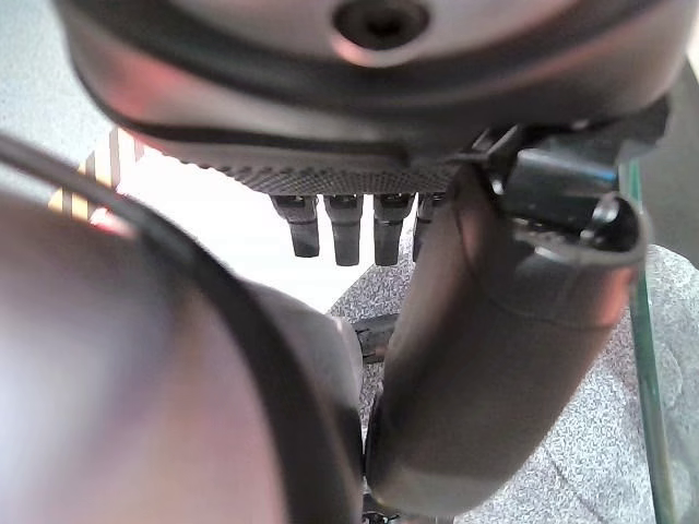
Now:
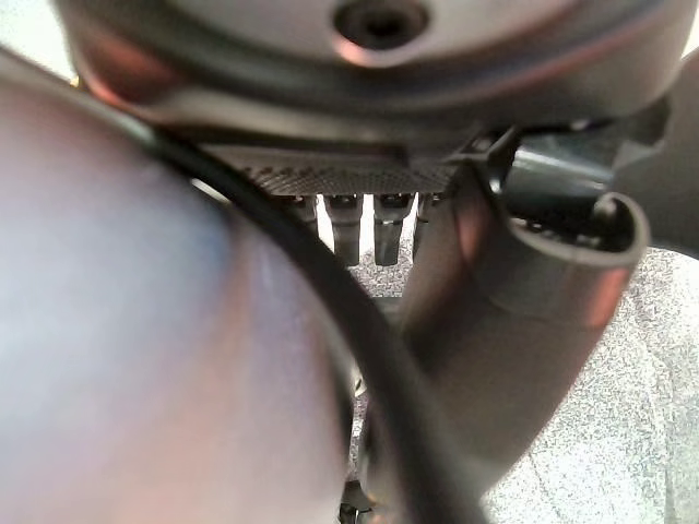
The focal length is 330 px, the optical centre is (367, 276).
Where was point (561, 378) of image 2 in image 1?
on the gripper
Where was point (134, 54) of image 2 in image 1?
on the gripper
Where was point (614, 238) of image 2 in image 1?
on the gripper
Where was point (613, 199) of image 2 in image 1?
on the gripper
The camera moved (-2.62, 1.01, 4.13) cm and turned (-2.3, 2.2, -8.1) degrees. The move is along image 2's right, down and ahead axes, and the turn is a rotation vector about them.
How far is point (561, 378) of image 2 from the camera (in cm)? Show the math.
In image 1: it moves with the camera, so can't triangulate
Depth ≈ 6.8 cm
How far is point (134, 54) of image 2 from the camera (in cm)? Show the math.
In image 1: it moves with the camera, so can't triangulate
Depth ≈ 4.1 cm
